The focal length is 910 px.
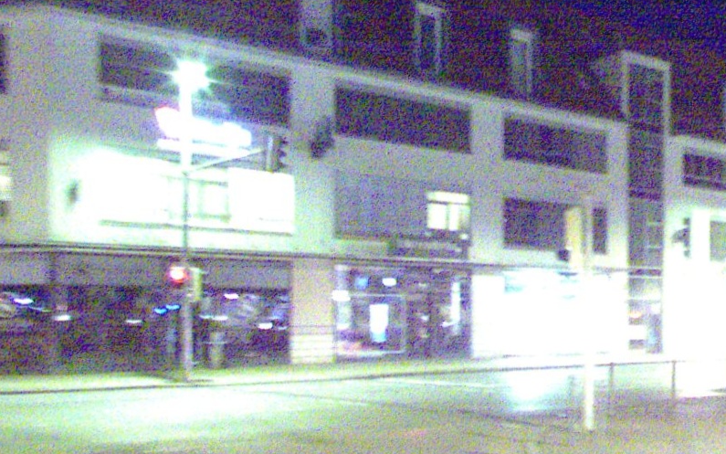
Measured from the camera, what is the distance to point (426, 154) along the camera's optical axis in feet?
114

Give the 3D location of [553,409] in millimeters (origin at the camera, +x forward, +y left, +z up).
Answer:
(17246, -3703, -3434)

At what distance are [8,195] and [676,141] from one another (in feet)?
93.4

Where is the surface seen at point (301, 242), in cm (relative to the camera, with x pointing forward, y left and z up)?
(3179, 195, -55)

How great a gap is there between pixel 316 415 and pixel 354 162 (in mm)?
17356

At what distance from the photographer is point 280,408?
1791cm

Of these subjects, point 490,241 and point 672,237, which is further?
point 672,237

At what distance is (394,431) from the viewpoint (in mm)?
14091

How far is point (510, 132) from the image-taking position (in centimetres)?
3705

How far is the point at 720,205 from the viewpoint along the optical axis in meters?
43.9

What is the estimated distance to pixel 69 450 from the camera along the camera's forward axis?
12457mm

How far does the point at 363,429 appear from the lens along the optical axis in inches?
562

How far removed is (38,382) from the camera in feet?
87.6

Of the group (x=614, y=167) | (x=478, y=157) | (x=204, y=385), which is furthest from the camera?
(x=614, y=167)

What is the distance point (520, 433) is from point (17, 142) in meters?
19.9

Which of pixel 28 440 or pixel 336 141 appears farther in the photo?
pixel 336 141

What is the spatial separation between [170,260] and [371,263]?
6.43 metres

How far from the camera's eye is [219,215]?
30.6 m

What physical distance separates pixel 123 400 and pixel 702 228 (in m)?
31.0

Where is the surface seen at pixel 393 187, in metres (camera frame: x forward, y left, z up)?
(33.93, -1.20, 1.38)

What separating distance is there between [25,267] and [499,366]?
1586 cm

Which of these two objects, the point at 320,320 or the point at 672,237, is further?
the point at 672,237

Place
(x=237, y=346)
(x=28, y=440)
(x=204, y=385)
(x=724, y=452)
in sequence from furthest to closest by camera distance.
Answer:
(x=237, y=346) > (x=204, y=385) > (x=28, y=440) > (x=724, y=452)
